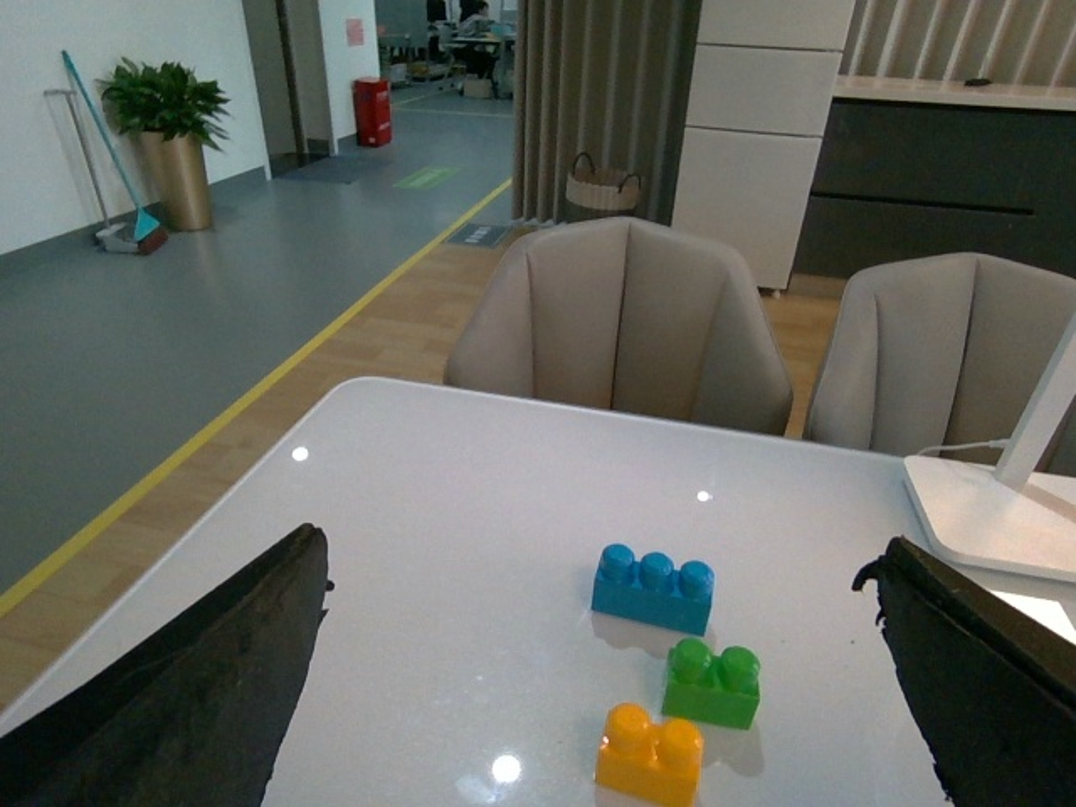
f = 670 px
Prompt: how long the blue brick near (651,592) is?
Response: 9.2 cm

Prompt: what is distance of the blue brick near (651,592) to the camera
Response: 53.6 cm

